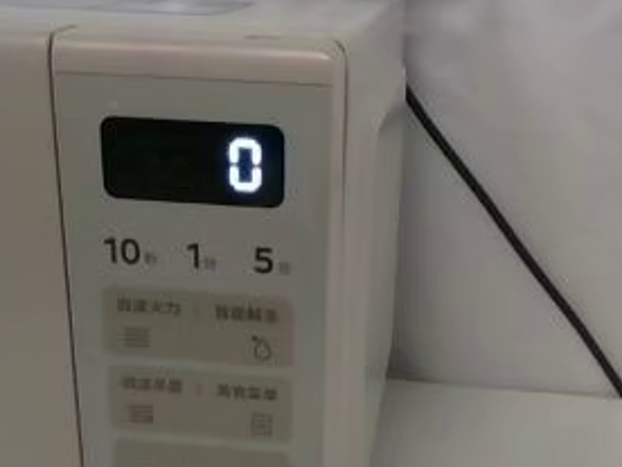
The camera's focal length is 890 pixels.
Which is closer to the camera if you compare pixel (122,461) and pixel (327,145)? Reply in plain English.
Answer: The closer one is pixel (327,145).
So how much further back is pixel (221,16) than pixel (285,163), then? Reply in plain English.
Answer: Something like 1.8 in.
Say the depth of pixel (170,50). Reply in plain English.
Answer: 9.9 in from the camera.
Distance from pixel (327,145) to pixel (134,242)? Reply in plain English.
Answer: Roughly 2.6 in.
